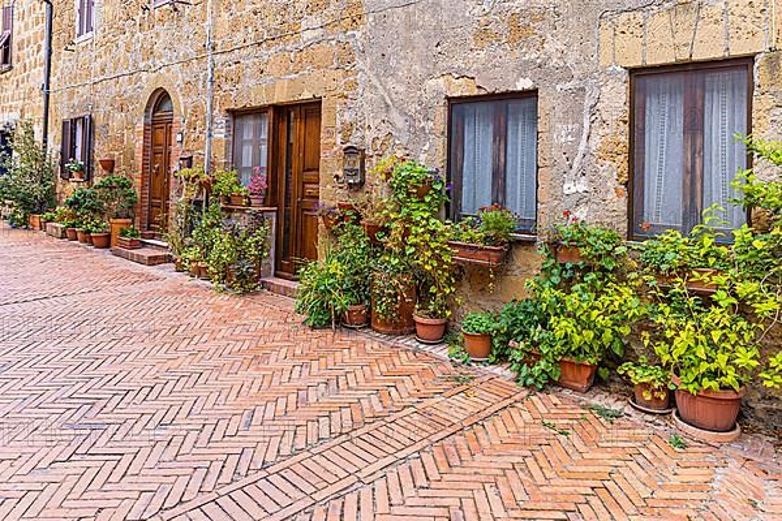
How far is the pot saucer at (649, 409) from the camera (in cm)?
394.7
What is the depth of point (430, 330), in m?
5.484
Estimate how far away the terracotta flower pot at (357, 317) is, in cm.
591.8
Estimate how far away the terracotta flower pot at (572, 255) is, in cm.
452.0
